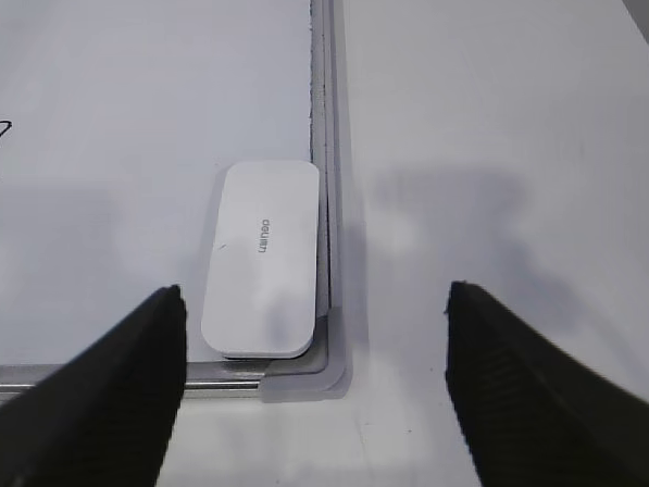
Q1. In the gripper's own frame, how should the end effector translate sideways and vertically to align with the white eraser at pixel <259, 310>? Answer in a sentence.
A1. To line the gripper up with the white eraser at pixel <259, 310> in its own frame, it should move 2.7 cm to the left and 9.7 cm down.

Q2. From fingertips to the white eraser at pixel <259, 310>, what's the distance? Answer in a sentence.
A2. Measured from the fingertips, the white eraser at pixel <259, 310> is 17.2 cm away.

